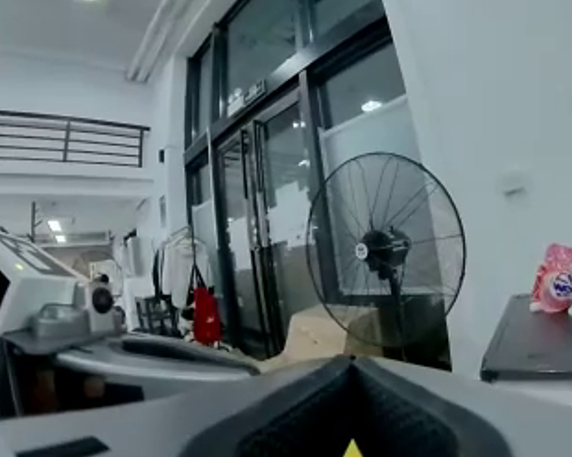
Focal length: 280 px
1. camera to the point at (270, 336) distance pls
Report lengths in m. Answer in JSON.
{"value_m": 2.63}
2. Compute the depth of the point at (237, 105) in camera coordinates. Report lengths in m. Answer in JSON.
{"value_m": 2.89}
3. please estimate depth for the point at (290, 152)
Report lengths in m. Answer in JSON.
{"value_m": 2.42}
